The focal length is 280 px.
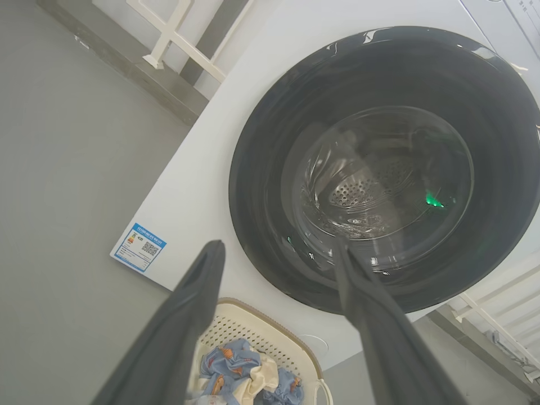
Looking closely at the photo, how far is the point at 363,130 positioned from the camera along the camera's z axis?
0.409m

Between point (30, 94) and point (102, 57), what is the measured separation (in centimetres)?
35.8

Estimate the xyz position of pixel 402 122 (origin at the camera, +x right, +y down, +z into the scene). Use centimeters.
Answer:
(19.2, -11.6, 38.8)

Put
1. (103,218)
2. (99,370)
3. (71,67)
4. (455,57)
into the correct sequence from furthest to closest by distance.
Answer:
1. (71,67)
2. (103,218)
3. (99,370)
4. (455,57)

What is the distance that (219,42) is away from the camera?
37.80 inches

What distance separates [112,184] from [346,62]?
2.033 feet

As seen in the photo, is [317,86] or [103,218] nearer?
[317,86]

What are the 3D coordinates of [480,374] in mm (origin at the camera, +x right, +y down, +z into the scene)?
(1020, 842, 1270)

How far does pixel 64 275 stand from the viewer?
0.500m

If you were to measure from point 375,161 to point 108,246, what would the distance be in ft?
1.797

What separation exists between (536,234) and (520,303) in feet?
4.046

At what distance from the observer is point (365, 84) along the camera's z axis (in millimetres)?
335

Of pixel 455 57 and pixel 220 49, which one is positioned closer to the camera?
pixel 455 57

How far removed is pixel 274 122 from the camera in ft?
1.192

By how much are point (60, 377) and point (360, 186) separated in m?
0.544

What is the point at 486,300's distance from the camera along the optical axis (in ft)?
4.274

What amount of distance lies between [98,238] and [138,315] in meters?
0.179

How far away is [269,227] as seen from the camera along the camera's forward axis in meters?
0.456

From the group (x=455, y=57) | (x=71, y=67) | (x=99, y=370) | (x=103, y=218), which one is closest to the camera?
(x=455, y=57)

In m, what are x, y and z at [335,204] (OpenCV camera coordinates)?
(0.120, 0.004, 0.499)

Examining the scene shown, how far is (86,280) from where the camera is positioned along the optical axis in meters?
0.518

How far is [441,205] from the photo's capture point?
0.451 m

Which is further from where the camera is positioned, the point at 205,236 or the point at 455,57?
the point at 205,236
